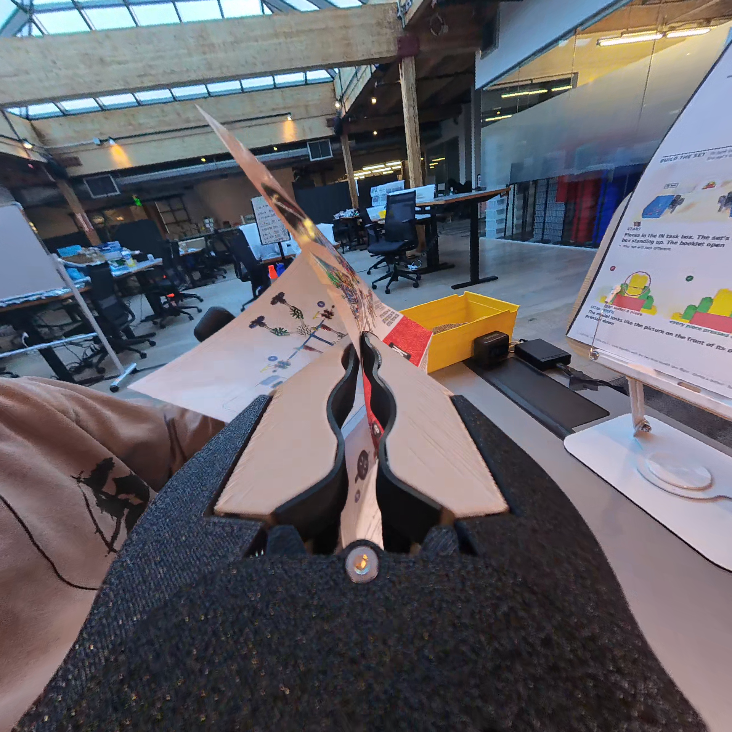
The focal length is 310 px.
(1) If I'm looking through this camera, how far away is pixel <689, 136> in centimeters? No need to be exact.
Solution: Relative to the camera, pixel <689, 136> sits at a depth of 35cm.
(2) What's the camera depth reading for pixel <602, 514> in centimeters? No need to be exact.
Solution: The range from the camera to pixel <602, 514> is 39cm.
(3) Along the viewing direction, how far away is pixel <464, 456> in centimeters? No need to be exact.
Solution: The camera sees pixel <464, 456> at a depth of 8cm.
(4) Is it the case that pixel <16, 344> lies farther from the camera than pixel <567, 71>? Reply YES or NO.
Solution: NO
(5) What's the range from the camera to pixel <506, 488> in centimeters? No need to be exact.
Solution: From where the picture was taken, pixel <506, 488> is about 7cm away.
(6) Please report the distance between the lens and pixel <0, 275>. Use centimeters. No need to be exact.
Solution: The photo places pixel <0, 275> at a depth of 230cm.
